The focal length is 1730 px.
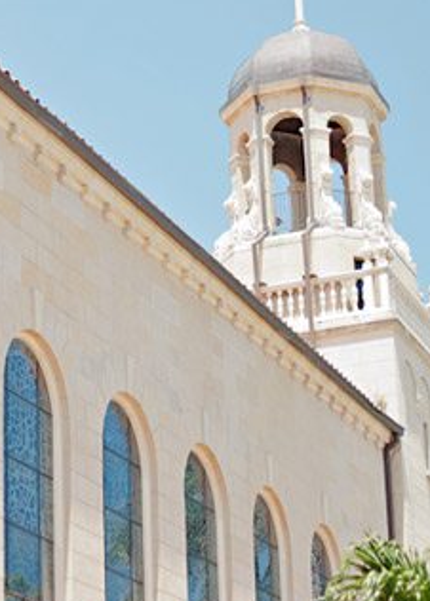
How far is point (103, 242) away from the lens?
22.2 m

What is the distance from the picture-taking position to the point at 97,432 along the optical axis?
20977 millimetres

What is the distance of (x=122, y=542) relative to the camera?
2163 cm

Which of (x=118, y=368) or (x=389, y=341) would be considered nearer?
(x=118, y=368)

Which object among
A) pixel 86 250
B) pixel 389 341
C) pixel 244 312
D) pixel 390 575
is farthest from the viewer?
pixel 389 341

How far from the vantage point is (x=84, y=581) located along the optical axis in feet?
65.7

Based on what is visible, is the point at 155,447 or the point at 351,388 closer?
the point at 155,447

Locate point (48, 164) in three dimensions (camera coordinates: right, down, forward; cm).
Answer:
(-201, -164, 2095)

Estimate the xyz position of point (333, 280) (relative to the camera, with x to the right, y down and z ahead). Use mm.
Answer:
(2381, -398, 34779)

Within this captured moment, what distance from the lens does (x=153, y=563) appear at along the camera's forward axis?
2208 cm

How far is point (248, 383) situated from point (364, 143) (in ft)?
38.6

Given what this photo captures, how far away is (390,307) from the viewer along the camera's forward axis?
33933 millimetres

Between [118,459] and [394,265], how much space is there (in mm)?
14164

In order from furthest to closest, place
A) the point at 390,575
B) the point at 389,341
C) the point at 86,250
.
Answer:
the point at 389,341
the point at 86,250
the point at 390,575

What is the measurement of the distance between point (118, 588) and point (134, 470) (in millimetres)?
1691

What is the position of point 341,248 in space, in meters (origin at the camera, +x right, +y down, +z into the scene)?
(2.55, -1.05, 35.05)

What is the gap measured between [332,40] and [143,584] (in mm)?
18828

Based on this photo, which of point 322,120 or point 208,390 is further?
point 322,120

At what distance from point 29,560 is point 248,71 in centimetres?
2018

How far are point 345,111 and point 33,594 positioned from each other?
19.7 metres

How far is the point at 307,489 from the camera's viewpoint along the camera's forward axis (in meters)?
27.7

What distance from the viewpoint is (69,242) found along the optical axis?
69.7ft

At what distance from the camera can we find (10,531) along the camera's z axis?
1895 centimetres
